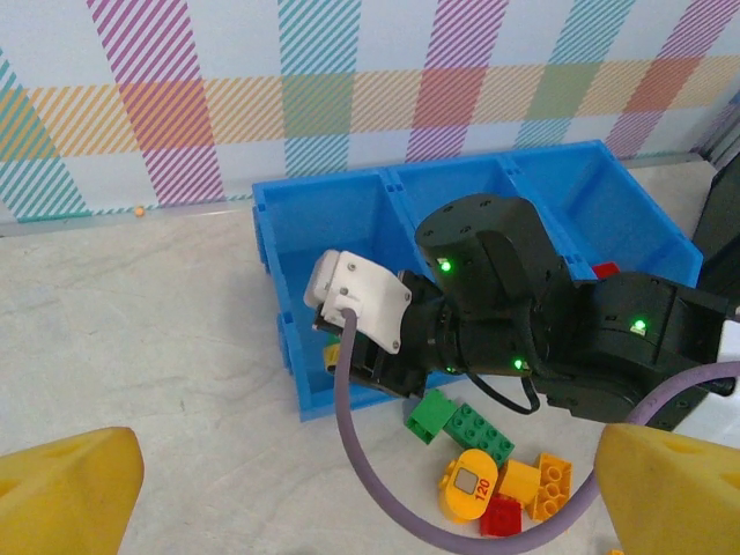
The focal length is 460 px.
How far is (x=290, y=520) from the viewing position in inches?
15.94

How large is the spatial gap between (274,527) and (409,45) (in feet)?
1.73

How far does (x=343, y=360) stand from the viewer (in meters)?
0.28

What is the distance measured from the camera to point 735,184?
60.9 cm

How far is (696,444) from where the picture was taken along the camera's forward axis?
3.09 inches

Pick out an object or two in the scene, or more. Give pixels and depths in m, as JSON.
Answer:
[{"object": "yellow brick", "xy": [468, 487], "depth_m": 0.406}]

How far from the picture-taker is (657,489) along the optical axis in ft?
0.25

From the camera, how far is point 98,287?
0.52 metres

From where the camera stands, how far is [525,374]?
27.9cm

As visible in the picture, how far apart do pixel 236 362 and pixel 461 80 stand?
17.57 inches

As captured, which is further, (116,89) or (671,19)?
(671,19)

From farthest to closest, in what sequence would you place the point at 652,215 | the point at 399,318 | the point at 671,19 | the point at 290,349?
the point at 671,19, the point at 652,215, the point at 290,349, the point at 399,318

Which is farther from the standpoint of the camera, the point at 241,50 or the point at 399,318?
the point at 241,50

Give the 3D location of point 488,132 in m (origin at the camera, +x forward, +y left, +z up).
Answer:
(0.669, -0.185, 0.217)

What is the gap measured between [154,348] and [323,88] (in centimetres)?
35.7

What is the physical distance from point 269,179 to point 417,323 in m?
0.39

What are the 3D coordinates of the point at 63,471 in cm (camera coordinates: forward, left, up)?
(7.1, 4.8, -3.0)

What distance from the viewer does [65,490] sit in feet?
0.23
